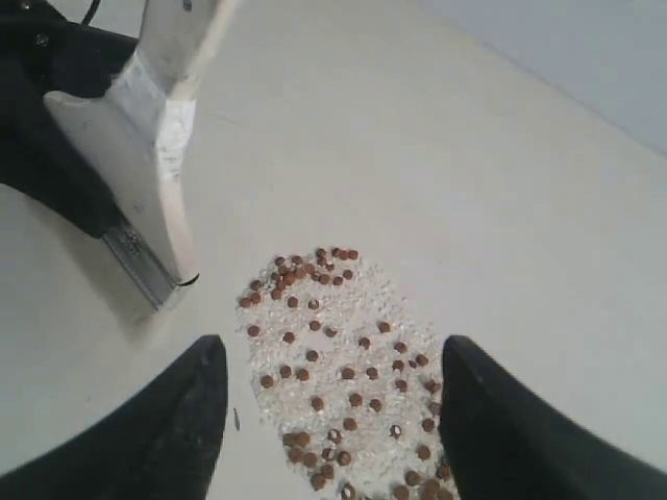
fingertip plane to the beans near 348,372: 180 millimetres
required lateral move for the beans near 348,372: right
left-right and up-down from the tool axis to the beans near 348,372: right: 11 millimetres, down: 130 millimetres
